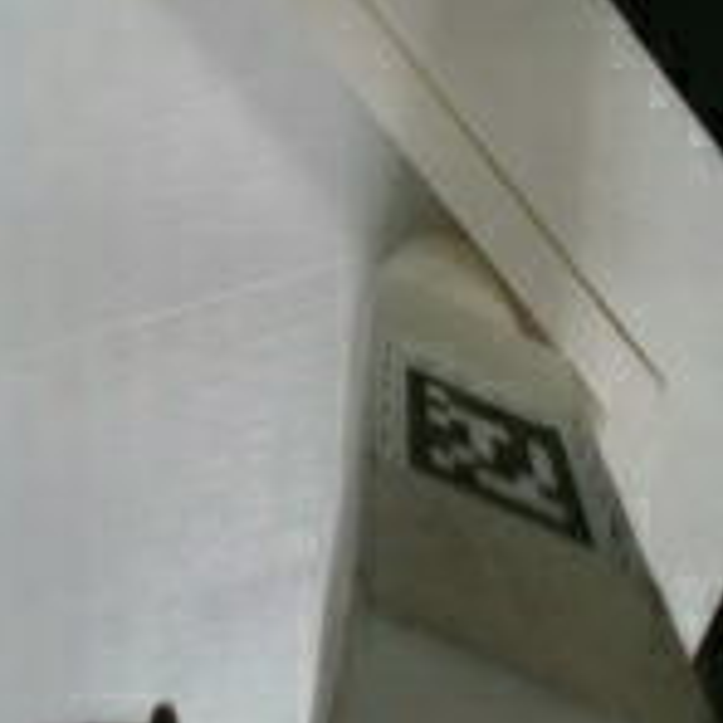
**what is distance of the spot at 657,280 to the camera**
11.8 centimeters

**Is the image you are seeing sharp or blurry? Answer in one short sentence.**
The image is blurry and low in detail.

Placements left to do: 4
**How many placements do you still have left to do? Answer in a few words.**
4 placements

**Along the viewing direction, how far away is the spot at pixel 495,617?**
6.4 centimeters

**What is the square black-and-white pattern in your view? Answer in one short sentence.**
It is a fiducial marker, a printed square tag.

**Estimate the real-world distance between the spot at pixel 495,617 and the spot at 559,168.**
6.2 centimeters

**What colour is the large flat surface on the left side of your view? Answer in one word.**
White

